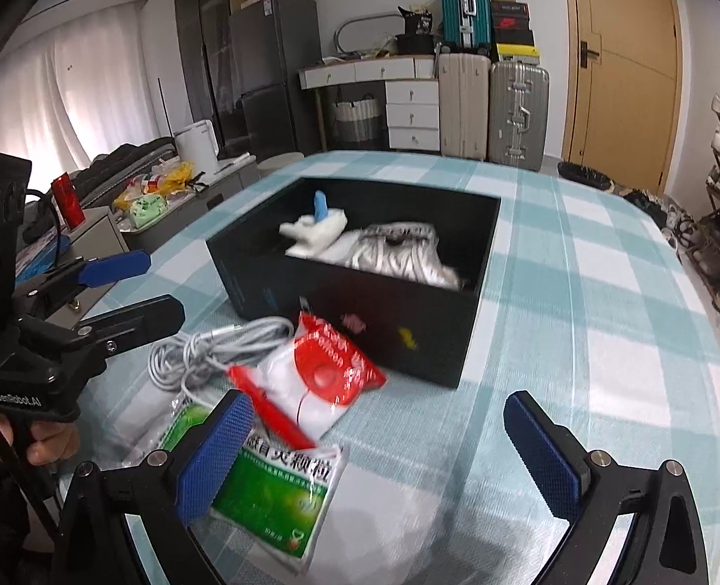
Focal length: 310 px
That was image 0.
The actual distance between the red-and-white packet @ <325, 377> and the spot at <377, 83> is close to 2.359 m.
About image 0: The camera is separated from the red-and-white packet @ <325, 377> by 0.149 m.
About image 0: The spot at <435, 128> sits 1.672 m from the camera.
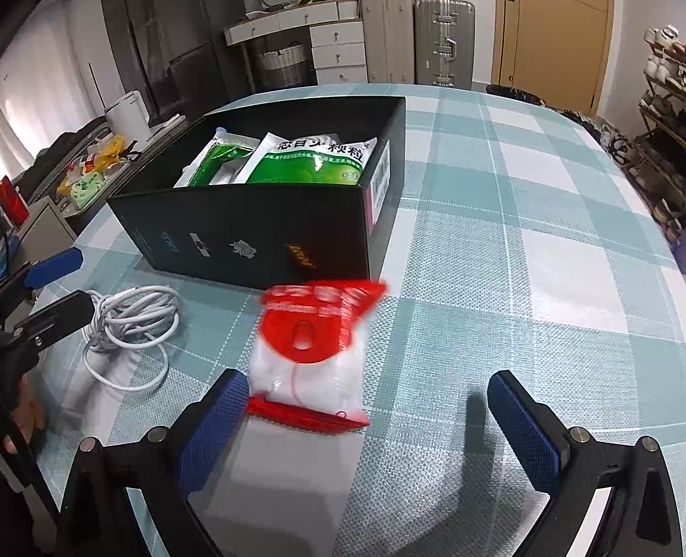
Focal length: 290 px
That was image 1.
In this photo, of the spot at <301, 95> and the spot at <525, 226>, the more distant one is the spot at <301, 95>.
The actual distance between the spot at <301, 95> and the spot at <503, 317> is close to 0.496 m.
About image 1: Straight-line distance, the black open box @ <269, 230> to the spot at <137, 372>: 0.126 m.
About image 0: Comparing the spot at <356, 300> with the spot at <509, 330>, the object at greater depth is the spot at <509, 330>.
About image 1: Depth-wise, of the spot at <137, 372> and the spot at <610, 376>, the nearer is the spot at <610, 376>.
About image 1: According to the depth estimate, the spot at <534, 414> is 0.068 m from the camera.
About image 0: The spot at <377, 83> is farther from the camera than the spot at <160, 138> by 0.356 m.
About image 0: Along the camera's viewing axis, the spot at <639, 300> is 0.199 m out.
